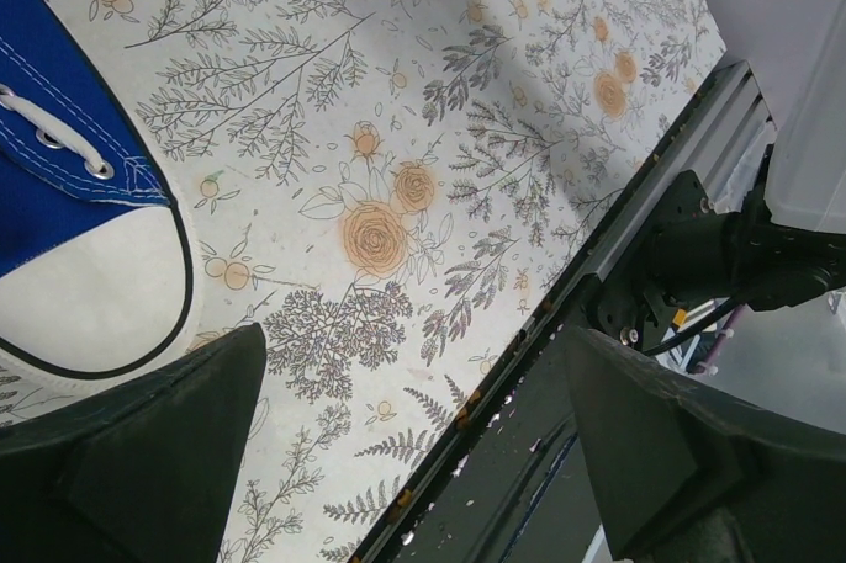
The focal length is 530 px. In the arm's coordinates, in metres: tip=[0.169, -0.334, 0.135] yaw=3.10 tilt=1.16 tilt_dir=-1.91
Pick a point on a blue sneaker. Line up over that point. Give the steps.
Blue sneaker: at (48, 240)
Spot straight below the gripper: (268, 355)
Error right in the image ≈ -0.090 m
Error up in the image ≈ 0.032 m
Image right, in the arm's axes = (cos(yaw), sin(yaw)) = (cos(3.10), sin(3.10)) = (-0.999, 0.042)
Image up, in the arm's axes = (-sin(yaw), cos(yaw)) = (-0.042, -0.999)
Move = error right · image right + error up · image up = -0.090 · (-0.999, 0.042) + 0.032 · (-0.042, -0.999) = (0.089, -0.036) m
Target = tip + move = (0.169, -0.334) + (0.089, -0.036) = (0.258, -0.370) m
Length of the move = √(0.089² + (-0.036)²) = 0.096 m
Lined up before moving (within 0.02 m)? 0.096 ≥ 0.02, so no
